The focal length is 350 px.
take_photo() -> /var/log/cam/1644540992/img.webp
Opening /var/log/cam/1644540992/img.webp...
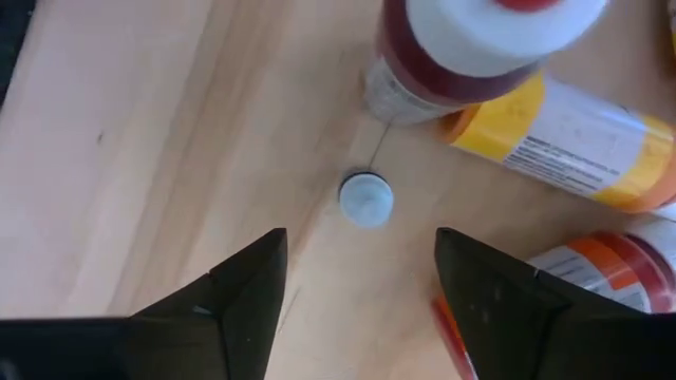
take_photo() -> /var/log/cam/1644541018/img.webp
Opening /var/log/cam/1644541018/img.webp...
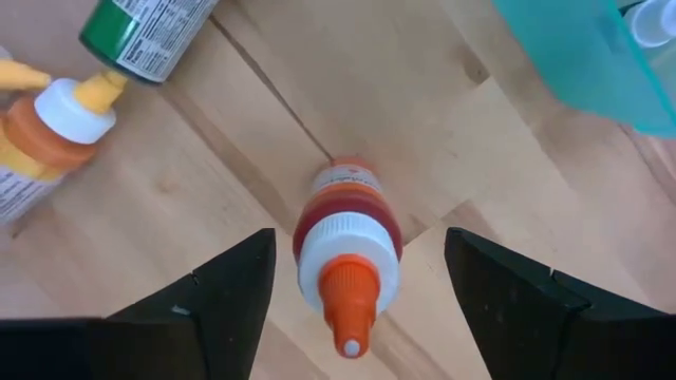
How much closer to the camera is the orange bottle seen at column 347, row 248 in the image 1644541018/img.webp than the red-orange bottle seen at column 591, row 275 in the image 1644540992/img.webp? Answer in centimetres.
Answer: 2.1 cm
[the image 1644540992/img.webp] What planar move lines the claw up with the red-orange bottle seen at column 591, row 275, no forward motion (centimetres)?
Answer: 7.8 cm to the right and 1.4 cm down
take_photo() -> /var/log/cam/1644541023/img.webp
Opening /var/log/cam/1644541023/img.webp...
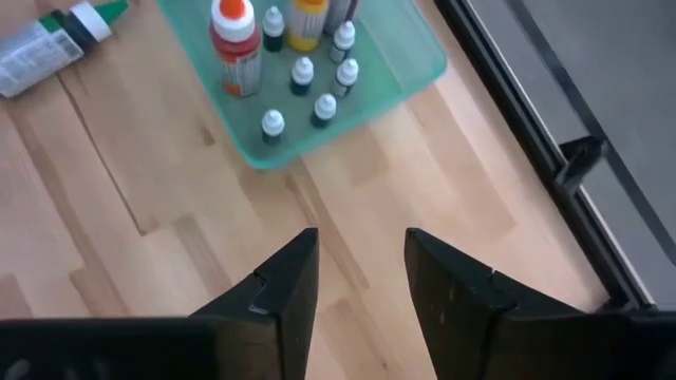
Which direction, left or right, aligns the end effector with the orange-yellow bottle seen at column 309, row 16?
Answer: left
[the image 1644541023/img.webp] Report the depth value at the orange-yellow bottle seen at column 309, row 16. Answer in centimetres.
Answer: 28.0 cm
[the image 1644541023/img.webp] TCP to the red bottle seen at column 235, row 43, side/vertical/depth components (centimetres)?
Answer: 8.1 cm to the left, 6.7 cm up and 15.8 cm forward
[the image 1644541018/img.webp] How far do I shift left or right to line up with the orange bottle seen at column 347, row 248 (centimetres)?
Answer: 0.8 cm to the left
